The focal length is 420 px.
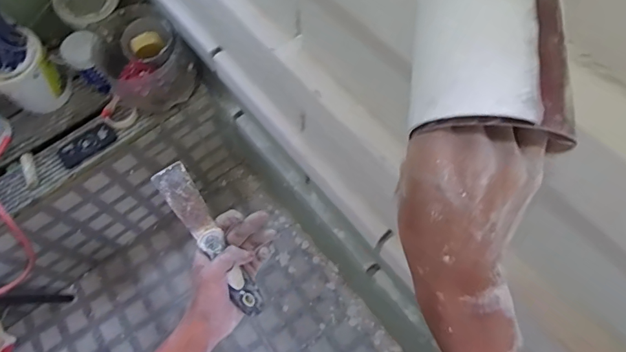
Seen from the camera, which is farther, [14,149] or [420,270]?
[14,149]

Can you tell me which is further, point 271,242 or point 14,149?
point 271,242

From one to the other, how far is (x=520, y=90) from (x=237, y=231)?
366 millimetres

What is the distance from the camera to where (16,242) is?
1207mm

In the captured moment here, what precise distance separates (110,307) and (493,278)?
1.599 metres

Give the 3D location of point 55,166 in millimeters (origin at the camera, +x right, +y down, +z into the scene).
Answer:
(-736, -27, 1191)

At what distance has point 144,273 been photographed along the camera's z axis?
1.588 m

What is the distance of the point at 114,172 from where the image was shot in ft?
4.235

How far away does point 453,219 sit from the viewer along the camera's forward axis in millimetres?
225

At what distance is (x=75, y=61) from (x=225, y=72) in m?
0.466

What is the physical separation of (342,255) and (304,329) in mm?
295

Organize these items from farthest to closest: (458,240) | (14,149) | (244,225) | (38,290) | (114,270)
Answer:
(114,270) → (38,290) → (14,149) → (244,225) → (458,240)

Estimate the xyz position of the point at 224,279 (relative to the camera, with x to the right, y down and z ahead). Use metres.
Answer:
(-0.099, 0.115, 0.463)

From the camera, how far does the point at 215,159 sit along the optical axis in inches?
64.48

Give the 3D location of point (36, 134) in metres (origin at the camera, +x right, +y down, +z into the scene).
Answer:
(-0.815, -0.121, 1.230)

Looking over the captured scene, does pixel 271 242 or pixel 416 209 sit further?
pixel 271 242

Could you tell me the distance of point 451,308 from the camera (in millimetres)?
244

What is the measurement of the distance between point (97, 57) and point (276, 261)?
3.006 ft

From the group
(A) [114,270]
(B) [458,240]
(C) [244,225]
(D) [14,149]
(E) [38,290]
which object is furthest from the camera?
(A) [114,270]

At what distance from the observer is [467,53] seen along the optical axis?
19.3 centimetres

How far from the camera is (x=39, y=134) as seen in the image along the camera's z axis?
48.36 inches

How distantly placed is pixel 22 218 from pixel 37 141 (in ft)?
0.752

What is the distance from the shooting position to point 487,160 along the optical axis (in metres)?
0.207
